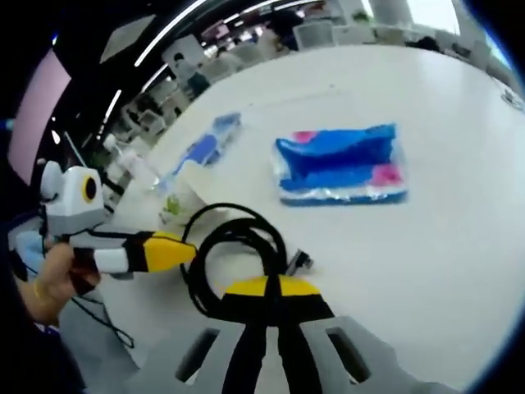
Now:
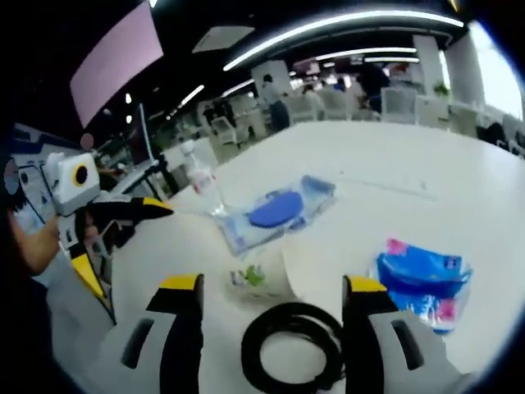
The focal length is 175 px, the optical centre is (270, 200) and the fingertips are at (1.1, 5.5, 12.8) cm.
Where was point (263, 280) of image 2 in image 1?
[179, 203]
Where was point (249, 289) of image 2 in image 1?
[174, 220]
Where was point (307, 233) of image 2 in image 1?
[223, 161]
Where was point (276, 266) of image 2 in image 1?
[183, 186]
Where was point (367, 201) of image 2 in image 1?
[275, 115]
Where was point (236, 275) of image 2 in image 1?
[163, 214]
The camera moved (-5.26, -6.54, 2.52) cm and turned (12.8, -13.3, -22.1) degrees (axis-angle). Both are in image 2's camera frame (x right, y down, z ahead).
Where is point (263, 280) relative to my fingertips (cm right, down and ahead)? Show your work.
Same point in image 1: (179, 203)
Lens distortion: too large to triangulate
Depth ≈ 16.0 cm
Right of the camera ≈ -0.7 cm
Down from the camera ≈ 7.9 cm
From the fingertips = (right, down, depth) - fingertips = (-0.7, 7.9, 16.0) - (1.1, 5.5, 12.8) = (-1.8, 2.4, 3.2) cm
Between the fingers? no
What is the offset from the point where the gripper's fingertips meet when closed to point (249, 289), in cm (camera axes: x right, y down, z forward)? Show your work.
Same point in image 1: (174, 220)
Lens distortion: too large to triangulate
Depth ≈ 16.7 cm
Right of the camera ≈ -2.2 cm
Down from the camera ≈ 9.5 cm
From the fingertips = (right, down, depth) - fingertips = (-2.2, 9.5, 16.7) - (1.1, 5.5, 12.8) = (-3.3, 4.0, 3.9) cm
Between the fingers? no
